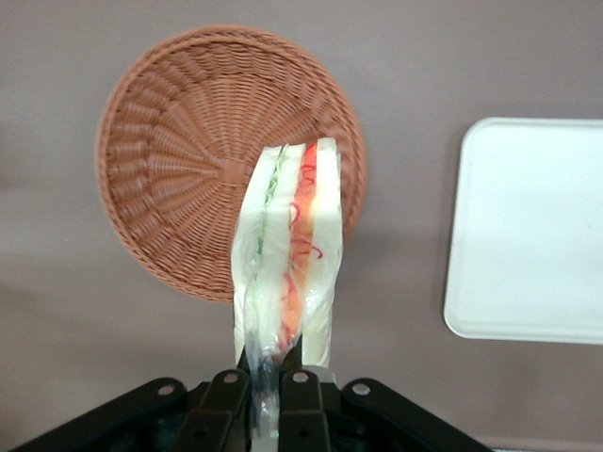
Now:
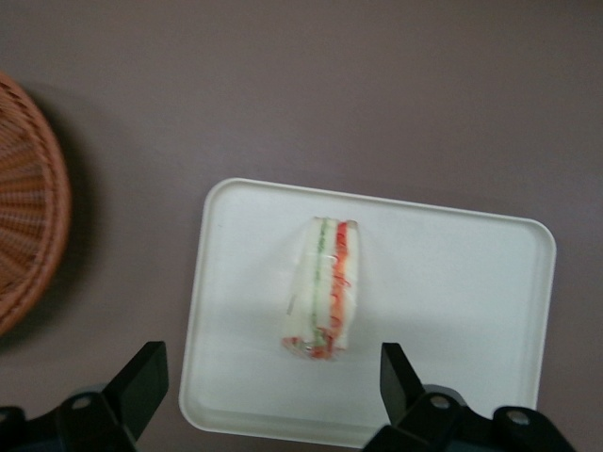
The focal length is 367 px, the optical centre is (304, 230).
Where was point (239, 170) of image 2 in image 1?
[487, 111]
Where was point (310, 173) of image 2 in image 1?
[556, 105]
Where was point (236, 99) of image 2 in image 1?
[482, 39]
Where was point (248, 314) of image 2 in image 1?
[497, 240]
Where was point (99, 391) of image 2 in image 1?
on the gripper
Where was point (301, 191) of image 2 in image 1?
[548, 124]
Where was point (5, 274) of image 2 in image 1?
hidden
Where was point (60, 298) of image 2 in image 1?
hidden
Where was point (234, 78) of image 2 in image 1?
[480, 17]
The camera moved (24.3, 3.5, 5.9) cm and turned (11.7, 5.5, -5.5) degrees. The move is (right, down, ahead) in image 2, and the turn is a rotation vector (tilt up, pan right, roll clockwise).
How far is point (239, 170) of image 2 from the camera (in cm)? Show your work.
Same point in image 1: (487, 111)
Lens distortion: small
With the camera's turn undone = (487, 111) rotated by (-11.7, -5.5, 5.5) degrees = (445, 208)
Shift in x = 445 - 239 = 206 px
Pixels from centre = 445 - 304 = 141 px
Depth = (focal length * move right - pixels from centre * move ahead) / shift = (367 * 24.3 - 141 * 5.9) / 206 = (8918.1 - 831.9) / 206 = 8086.2 / 206 = 39.3 cm
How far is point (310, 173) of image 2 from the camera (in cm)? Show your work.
Same point in image 1: (556, 105)
Lens distortion: small
With the camera's turn undone = (556, 105) rotated by (-11.7, -5.5, 5.5) degrees = (505, 209)
Shift in x = 505 - 310 = 195 px
Pixels from centre = 505 - 304 = 201 px
Depth = (focal length * move right - pixels from centre * move ahead) / shift = (367 * 24.3 - 201 * 5.9) / 195 = (8918.1 - 1185.9) / 195 = 7732.2 / 195 = 39.7 cm
